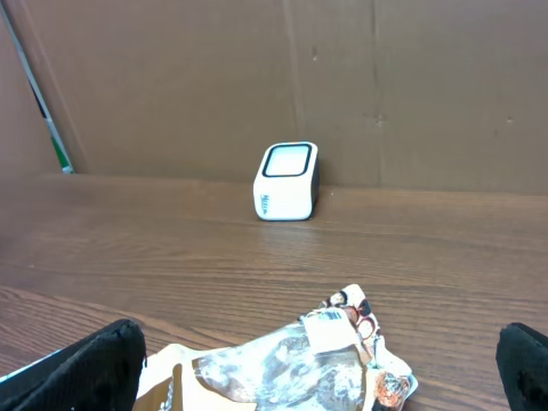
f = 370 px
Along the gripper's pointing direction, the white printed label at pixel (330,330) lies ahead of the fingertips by 166 mm.
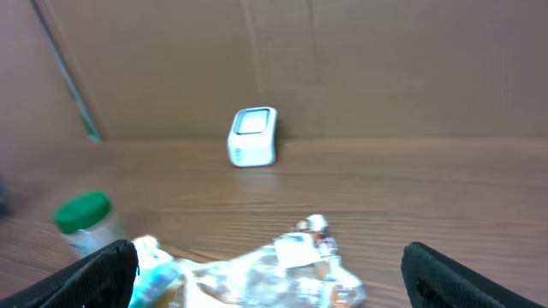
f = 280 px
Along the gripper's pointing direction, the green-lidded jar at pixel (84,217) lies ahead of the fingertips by 210 mm.
